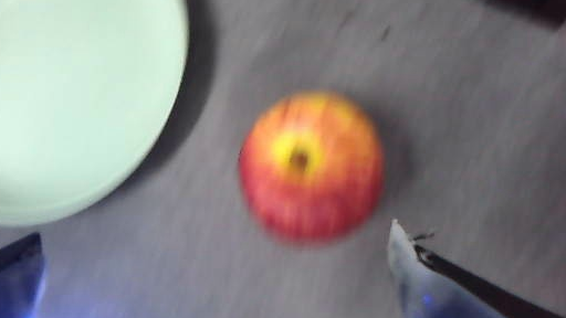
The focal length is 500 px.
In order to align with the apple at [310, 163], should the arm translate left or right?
right
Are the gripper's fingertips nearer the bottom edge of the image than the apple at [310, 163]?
yes
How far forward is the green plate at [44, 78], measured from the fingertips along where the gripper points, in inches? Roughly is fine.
9
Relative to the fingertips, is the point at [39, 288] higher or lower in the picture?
lower
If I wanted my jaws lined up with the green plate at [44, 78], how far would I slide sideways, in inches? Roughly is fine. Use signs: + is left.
5
